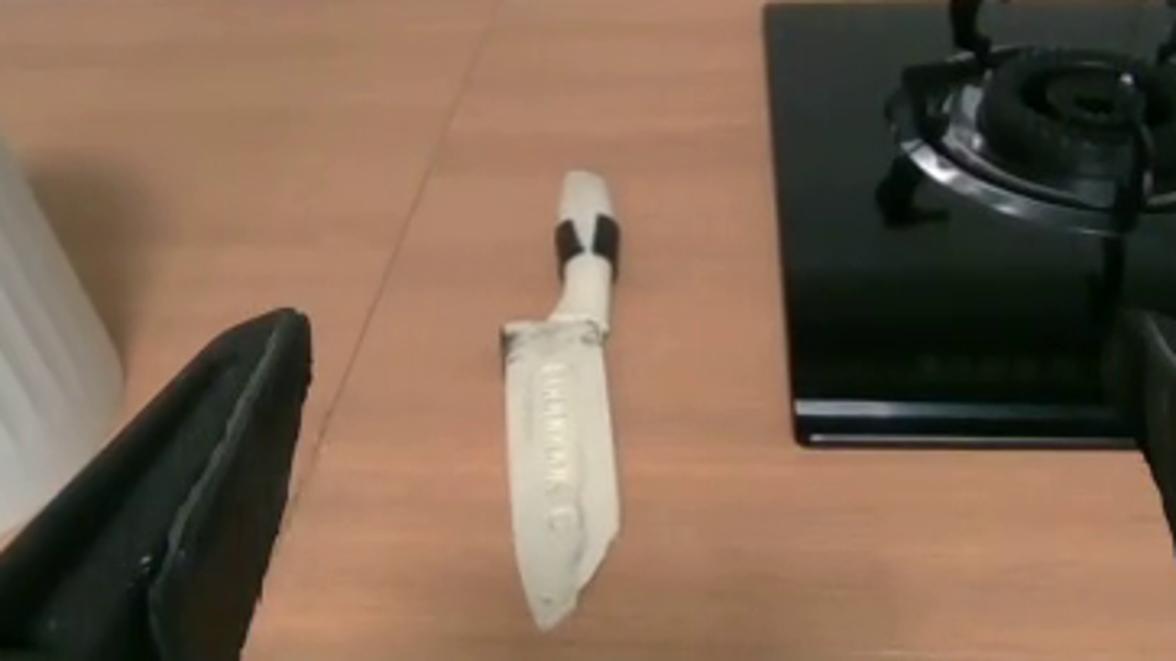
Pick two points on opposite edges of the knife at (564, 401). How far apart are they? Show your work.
Physical size ≈ 4.4 cm
Edge pixels: (503, 401), (610, 401)
Size in the image = 610 - 503 = 107 px
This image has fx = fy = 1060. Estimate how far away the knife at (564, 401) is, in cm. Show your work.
Depth = focal length × physical size / size in the image = 1060 × 4.4 / 107 = 43.6 cm
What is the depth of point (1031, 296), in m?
0.47
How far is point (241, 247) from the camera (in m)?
0.52
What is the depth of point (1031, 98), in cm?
56.9
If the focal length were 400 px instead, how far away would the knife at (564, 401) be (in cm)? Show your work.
Depth = focal length × physical size / size in the image = 400 × 4.4 / 107 = 16.4 cm
